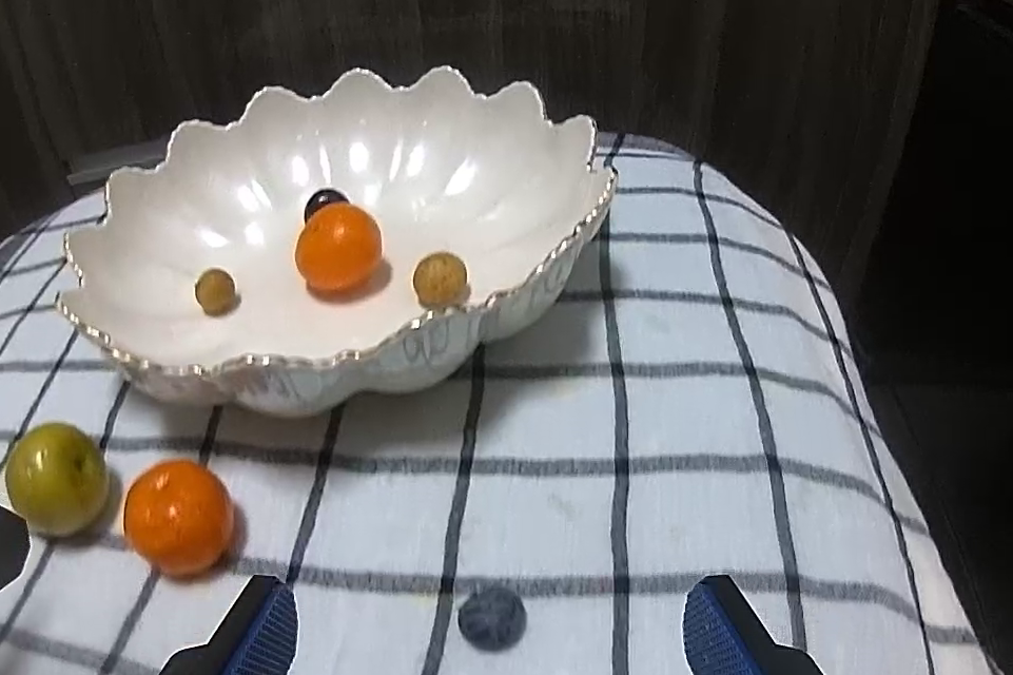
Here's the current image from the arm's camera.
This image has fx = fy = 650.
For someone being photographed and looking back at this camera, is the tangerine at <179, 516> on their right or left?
Right.

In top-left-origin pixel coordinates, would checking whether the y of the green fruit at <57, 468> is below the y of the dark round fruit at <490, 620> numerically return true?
Yes.

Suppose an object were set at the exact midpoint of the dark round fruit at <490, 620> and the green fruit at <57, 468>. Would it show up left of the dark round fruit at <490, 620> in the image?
Yes.

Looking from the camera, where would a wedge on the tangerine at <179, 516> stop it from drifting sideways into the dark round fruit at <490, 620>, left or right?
Right.

